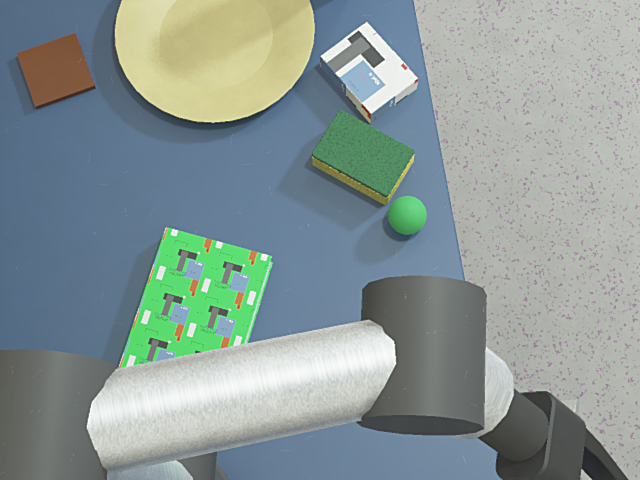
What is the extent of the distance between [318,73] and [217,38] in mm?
127

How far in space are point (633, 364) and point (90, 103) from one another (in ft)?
4.151

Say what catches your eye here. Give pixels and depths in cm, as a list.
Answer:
- box (368, 72): 146.8 cm
- sponge (363, 157): 143.4 cm

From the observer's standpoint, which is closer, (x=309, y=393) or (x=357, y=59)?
(x=309, y=393)

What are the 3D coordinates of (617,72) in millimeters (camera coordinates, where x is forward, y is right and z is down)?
(2523, 587, -330)

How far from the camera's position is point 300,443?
137.4cm

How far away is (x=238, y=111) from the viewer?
57.81 inches

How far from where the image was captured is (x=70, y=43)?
150.7 centimetres

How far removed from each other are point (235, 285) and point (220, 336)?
0.194 feet

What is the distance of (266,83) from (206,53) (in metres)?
0.084

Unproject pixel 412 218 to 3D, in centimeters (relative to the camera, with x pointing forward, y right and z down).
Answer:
(140.5, 10.2, -2.4)

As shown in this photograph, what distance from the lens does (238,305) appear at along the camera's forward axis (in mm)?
1393

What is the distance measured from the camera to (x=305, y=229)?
4.741 feet

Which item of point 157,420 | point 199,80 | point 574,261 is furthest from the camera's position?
point 574,261

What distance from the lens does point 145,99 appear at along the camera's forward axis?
1.494m

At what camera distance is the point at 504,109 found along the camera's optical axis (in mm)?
2503

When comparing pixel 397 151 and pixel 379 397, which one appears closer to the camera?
pixel 379 397

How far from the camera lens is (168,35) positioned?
1514mm
